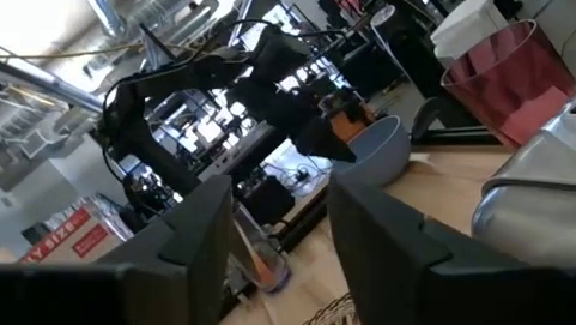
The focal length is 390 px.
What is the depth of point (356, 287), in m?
0.087
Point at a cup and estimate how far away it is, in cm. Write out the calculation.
Location: (508, 77)
Opposite edges: (474, 113), (552, 48)
Size in the image = sqrt((552 - 474)^2 + (113 - 48)^2) = 102 px
True size ≈ 8.4 cm
Distance = focal length * true size / size in the image = 390 * 8.4 / 102 = 32.1 cm
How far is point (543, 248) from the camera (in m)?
0.116
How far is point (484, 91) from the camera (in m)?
0.331
